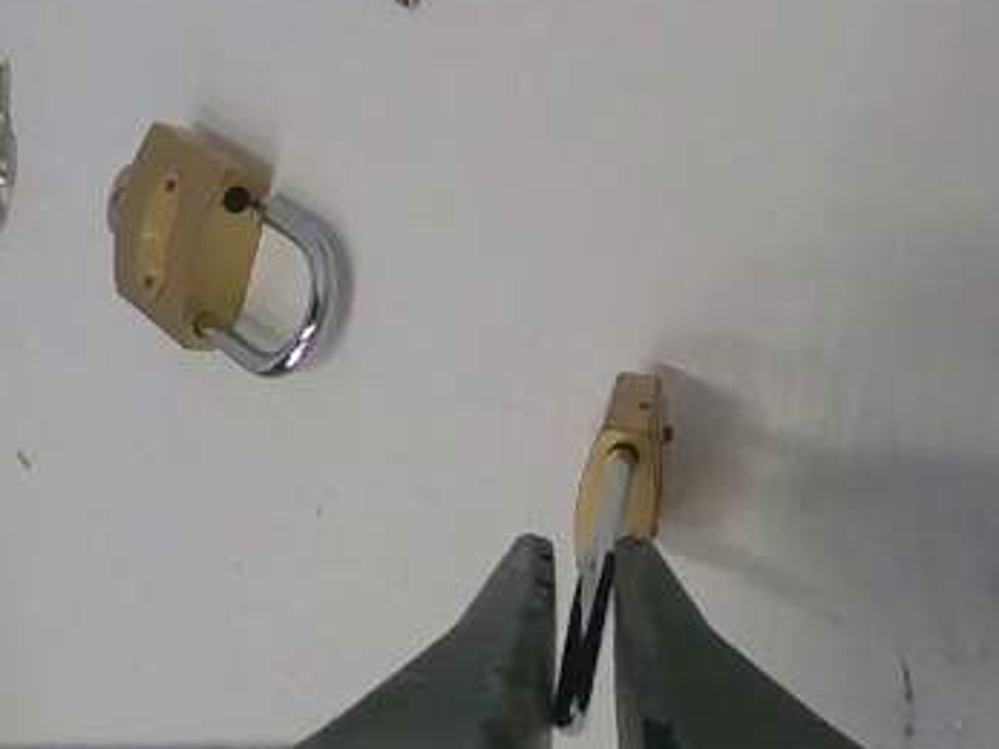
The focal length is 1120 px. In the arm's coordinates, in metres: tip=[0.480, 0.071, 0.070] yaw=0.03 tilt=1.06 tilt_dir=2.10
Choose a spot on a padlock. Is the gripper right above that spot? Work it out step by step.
Padlock: at (634, 427)
Where the gripper would land: (776, 532)
Gap right in the image ≈ -0.014 m
Gap up in the image ≈ 0.017 m
Image right, in the arm's axes = (cos(yaw), sin(yaw)) = (cos(0.03), sin(0.03)) = (1.000, 0.030)
Image up, in the arm's axes = (-sin(yaw), cos(yaw)) = (-0.030, 1.000)
Move = gap right × image right + gap up × image up = -0.014 × (1.000, 0.030) + 0.017 × (-0.030, 1.000) = (-0.015, 0.017) m
Target = tip + move = (0.480, 0.071) + (-0.015, 0.017) = (0.465, 0.088) m
Distance to move = √((-0.015)² + 0.017²) = 0.023 m
Lined up (within 0.02 m)? 0.023 ≥ 0.02, so no
